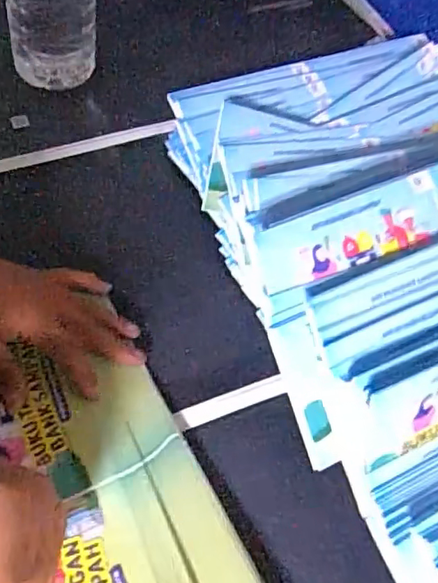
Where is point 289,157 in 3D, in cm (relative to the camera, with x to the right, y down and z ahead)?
(6.1, -12.1, 47.8)

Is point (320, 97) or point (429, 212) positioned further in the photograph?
point (320, 97)

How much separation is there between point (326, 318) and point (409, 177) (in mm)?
133

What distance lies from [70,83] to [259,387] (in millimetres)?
376

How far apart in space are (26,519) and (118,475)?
0.350 ft

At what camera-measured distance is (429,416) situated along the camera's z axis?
384mm

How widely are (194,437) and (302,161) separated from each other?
250 millimetres

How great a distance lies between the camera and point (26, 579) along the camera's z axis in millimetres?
264

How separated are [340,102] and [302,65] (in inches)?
2.58

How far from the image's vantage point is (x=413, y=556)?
0.36 metres

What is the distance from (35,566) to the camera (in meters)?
0.27

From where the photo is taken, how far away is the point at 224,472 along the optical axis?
0.41 m

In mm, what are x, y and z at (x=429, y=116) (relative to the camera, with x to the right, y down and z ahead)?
(199, -170, 527)

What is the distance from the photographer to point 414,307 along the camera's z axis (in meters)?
0.39

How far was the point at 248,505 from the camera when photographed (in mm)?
400

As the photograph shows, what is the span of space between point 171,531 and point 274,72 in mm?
430

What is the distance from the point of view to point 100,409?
15.51 inches

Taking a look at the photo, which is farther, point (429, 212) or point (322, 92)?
point (322, 92)

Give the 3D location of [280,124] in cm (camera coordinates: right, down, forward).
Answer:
(5.4, -15.5, 49.1)

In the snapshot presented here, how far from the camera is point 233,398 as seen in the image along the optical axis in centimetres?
42.5
